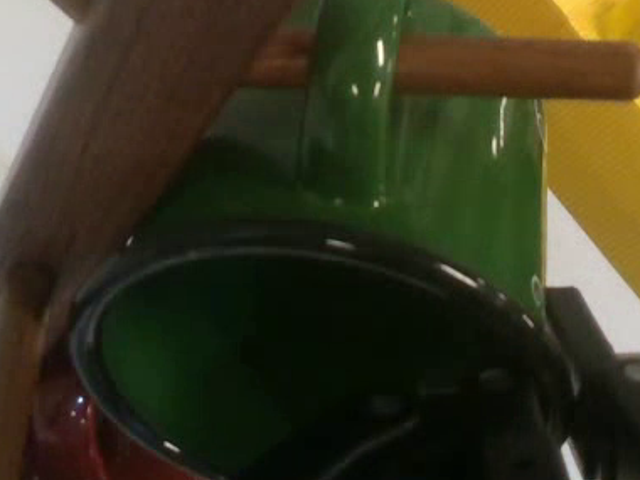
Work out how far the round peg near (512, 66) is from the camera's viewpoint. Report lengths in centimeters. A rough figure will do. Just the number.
15
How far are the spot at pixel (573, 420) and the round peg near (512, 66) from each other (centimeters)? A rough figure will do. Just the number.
5
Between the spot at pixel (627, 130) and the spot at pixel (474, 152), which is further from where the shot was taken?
spot at pixel (627, 130)
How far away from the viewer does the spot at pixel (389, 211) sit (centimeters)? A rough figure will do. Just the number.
15
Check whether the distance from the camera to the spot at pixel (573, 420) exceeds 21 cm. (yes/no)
no
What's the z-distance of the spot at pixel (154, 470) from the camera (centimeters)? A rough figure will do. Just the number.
26
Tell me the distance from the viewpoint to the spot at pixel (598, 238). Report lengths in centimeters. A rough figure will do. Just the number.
90
